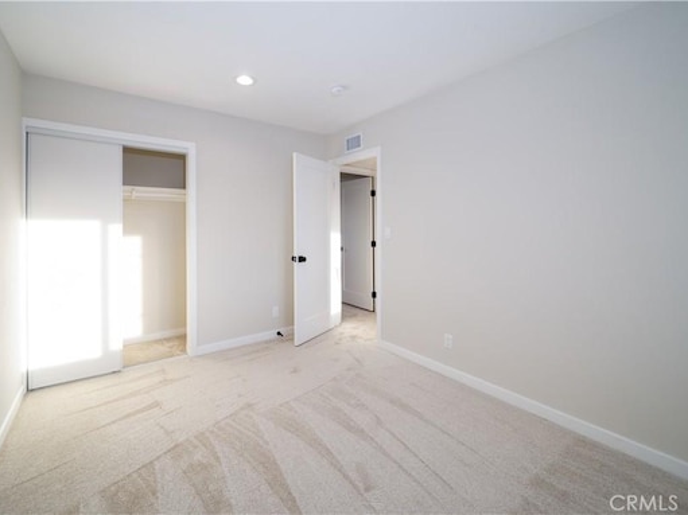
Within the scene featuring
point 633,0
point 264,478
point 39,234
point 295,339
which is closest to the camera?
point 264,478

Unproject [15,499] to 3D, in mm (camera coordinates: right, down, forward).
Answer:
(-1572, 1158, 1417)

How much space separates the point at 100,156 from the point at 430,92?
3018 millimetres

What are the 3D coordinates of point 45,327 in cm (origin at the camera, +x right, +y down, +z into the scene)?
(-247, 58, 247)

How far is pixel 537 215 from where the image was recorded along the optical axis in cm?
246

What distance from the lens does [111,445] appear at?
1.83 metres

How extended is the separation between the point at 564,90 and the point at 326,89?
177 cm

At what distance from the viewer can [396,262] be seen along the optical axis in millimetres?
3496

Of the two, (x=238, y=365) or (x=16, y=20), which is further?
(x=238, y=365)

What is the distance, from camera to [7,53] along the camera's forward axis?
1.97 m

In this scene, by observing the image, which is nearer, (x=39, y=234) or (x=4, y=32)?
(x=4, y=32)

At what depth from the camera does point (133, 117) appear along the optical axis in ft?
9.35

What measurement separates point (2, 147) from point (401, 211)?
10.3 feet

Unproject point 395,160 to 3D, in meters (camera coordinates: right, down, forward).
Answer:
(0.50, -1.00, 3.45)

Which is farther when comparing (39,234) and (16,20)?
(39,234)

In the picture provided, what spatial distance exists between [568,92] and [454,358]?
7.01 feet

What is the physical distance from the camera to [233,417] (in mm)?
2187

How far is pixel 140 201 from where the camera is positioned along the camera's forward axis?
142 inches

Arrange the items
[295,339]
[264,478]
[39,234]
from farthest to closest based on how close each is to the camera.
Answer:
[295,339] → [39,234] → [264,478]

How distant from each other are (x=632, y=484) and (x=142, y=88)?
427cm

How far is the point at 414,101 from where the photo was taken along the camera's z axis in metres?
3.25

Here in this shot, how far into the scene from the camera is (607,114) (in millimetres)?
2132

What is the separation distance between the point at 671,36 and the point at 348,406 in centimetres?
286
